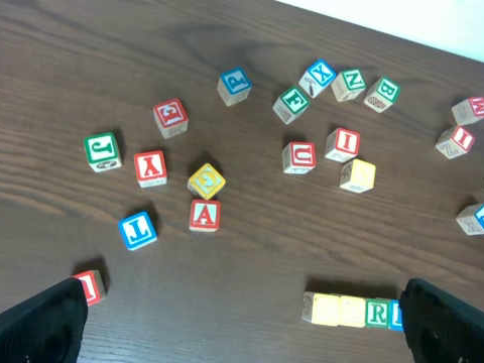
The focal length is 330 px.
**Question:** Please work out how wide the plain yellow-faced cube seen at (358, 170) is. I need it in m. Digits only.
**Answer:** 0.037

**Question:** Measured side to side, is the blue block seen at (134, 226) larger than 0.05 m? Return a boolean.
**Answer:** False

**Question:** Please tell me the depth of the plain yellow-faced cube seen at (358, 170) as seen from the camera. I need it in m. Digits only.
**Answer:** 0.395

